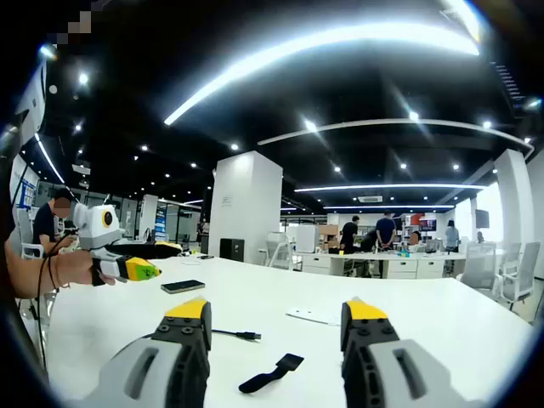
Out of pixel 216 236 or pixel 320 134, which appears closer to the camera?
pixel 320 134

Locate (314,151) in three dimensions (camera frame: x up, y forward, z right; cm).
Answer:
(142.5, 364.1, 89.2)

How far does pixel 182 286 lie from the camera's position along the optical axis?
1.766 feet

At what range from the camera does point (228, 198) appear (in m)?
3.320

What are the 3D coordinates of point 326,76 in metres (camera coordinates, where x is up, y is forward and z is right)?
(1.774, 1.657, 0.665)

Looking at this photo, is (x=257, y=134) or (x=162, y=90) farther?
(x=257, y=134)

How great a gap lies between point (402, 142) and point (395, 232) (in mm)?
2002

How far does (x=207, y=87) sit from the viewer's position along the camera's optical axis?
157.8 centimetres

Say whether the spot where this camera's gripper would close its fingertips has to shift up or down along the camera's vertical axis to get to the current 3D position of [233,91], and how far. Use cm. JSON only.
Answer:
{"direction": "up", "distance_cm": 181.6}

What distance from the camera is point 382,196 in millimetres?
5257

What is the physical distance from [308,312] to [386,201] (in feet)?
20.841

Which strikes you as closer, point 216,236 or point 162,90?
point 162,90

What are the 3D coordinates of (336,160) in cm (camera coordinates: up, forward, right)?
(132.7, 384.4, 144.9)

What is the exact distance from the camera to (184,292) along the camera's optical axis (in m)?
0.516

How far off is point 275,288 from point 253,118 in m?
2.755

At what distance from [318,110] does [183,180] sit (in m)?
4.502

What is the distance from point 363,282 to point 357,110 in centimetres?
257.1

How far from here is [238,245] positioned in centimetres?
285.0

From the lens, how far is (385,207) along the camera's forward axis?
537.7cm

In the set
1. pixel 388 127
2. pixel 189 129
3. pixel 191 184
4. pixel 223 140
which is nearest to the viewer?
pixel 388 127

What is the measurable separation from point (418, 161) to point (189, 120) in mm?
4978

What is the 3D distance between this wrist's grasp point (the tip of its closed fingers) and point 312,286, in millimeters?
685

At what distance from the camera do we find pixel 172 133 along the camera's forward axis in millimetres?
2833

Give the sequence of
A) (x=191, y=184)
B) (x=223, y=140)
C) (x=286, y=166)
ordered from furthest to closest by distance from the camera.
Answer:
(x=191, y=184) → (x=286, y=166) → (x=223, y=140)

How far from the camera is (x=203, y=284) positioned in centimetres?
60.7

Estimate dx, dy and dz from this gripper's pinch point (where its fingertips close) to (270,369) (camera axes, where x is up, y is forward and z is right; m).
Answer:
(-0.184, 0.079, -0.016)

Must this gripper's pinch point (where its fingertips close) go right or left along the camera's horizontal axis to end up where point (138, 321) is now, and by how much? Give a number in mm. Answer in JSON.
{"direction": "left", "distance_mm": 306}
